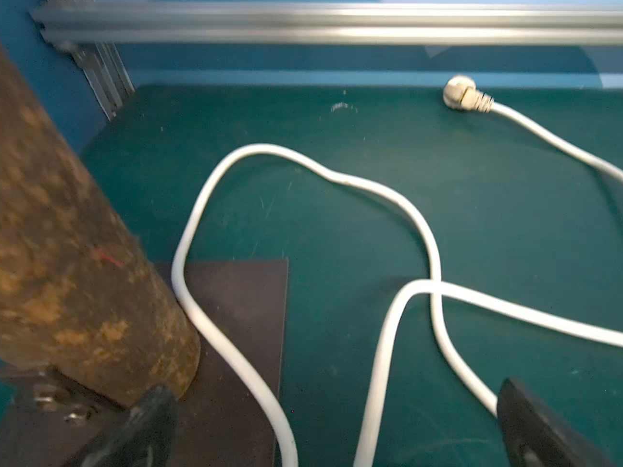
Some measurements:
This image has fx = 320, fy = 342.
Carrying the round white plug to the dark base plate at (238, 314) means a horizontal move to the left in the frame.
the dark base plate at (238, 314) is the destination; in depth from the camera, the round white plug goes closer
The answer for where the dark base plate at (238, 314) is vertically in the image relative to the round white plug is down.
